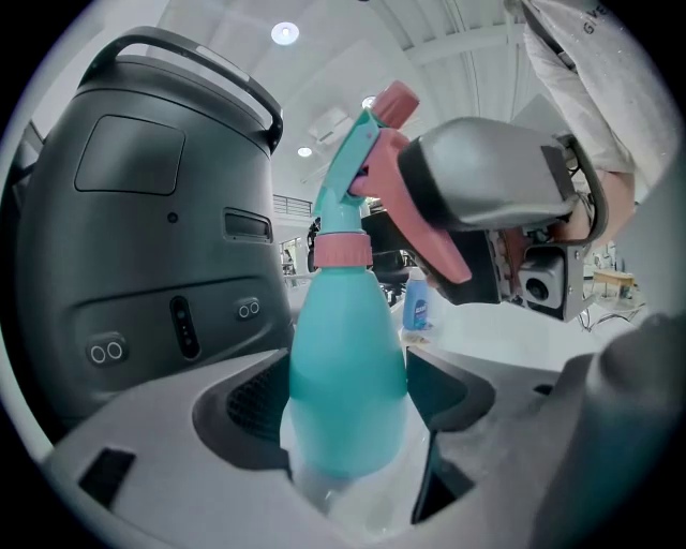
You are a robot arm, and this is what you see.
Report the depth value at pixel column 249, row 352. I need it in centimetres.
approximately 25.5 centimetres

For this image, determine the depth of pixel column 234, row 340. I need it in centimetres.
approximately 23.4 centimetres

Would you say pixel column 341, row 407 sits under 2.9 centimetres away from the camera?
no

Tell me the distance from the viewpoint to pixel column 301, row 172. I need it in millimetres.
approximately 5730 millimetres

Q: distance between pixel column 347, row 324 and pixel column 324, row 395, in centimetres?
approximately 3.7 centimetres

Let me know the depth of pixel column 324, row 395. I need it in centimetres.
approximately 6.5 centimetres

